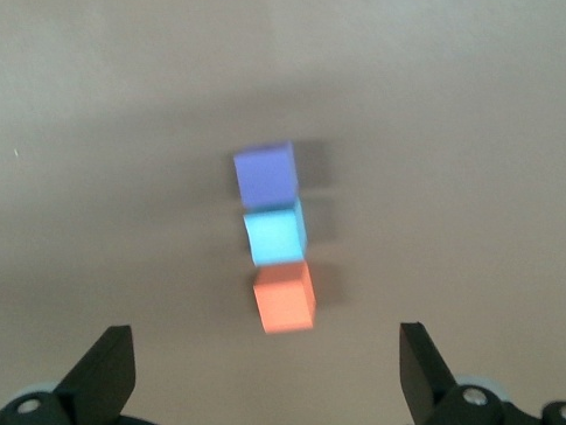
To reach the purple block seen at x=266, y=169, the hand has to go left.
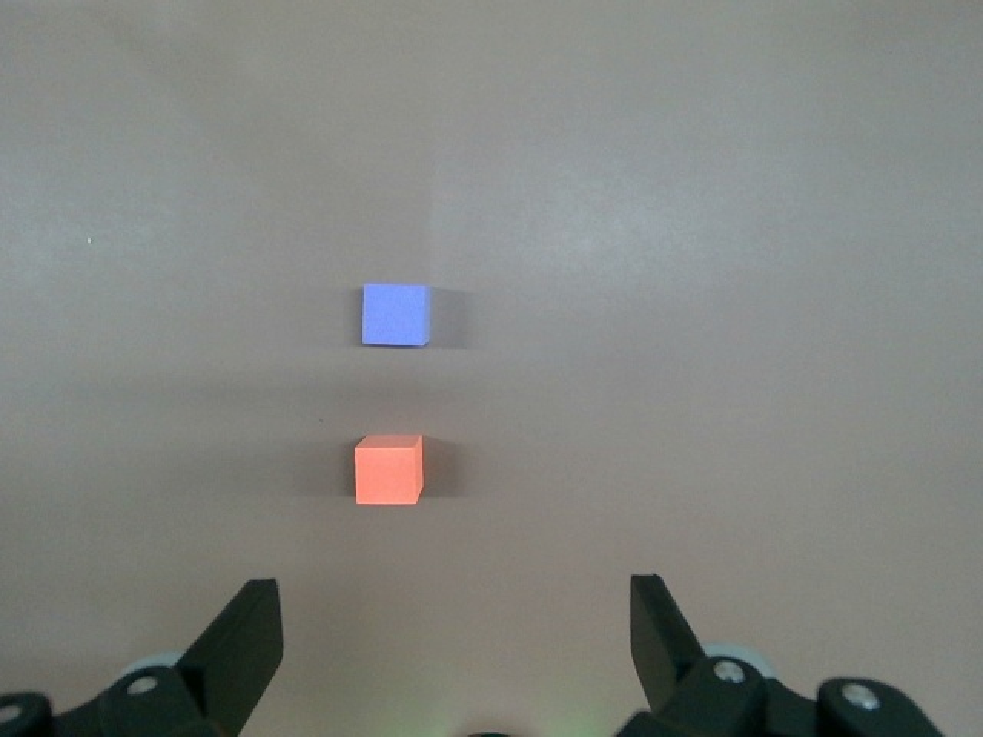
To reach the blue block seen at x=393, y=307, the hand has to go left.
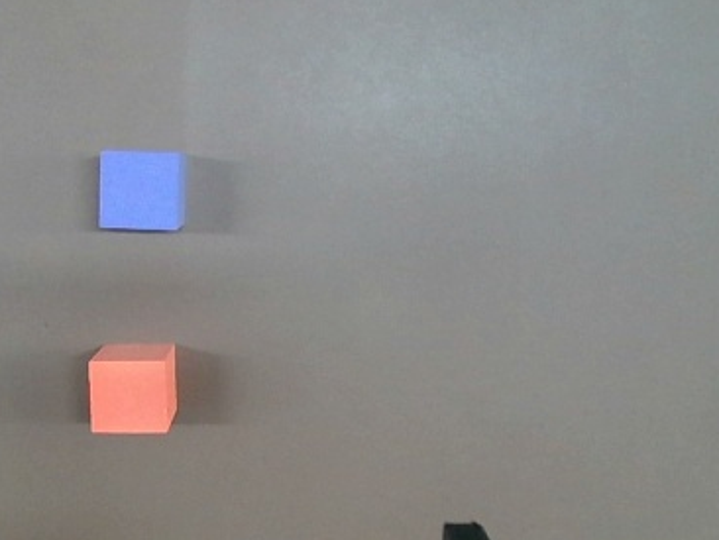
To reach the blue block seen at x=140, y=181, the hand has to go left.
